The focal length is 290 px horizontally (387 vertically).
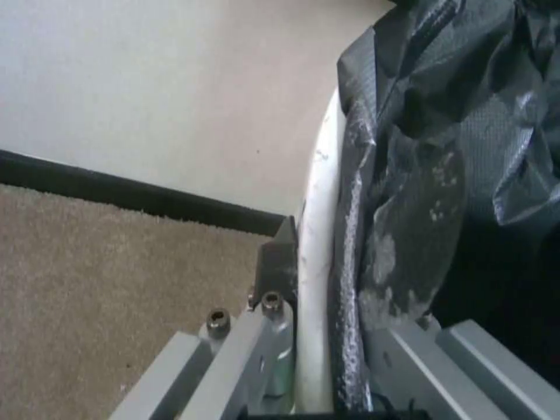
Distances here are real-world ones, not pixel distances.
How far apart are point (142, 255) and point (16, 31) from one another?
0.27 metres

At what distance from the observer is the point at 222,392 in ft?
0.22

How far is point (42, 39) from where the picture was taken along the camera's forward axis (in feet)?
1.05

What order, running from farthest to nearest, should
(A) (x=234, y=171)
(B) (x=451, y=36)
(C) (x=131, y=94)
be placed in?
(A) (x=234, y=171)
(C) (x=131, y=94)
(B) (x=451, y=36)

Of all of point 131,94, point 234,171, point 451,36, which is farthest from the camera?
point 234,171

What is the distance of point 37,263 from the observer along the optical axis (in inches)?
16.26

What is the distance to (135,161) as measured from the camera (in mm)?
452

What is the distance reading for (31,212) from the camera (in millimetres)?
436

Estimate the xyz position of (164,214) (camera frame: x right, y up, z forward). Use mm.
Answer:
(-213, -2, 523)

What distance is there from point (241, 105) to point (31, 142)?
306 mm

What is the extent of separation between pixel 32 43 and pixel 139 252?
0.26m

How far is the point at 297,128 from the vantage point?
0.45 meters

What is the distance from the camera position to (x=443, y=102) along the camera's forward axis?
0.12m

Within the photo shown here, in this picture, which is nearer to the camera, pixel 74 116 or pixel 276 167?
pixel 74 116

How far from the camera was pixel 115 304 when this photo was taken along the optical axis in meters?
0.44

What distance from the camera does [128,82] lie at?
0.37m

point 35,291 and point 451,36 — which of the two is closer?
point 451,36

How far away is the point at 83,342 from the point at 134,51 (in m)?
0.31

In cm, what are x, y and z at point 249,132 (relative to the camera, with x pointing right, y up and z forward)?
(-4.7, 9.4, 44.3)

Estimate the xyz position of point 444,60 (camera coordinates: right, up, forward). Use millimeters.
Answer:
(68, 47, 117)

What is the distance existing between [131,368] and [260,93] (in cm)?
35.2

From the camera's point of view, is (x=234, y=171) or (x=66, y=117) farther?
(x=234, y=171)

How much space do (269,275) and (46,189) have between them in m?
0.51
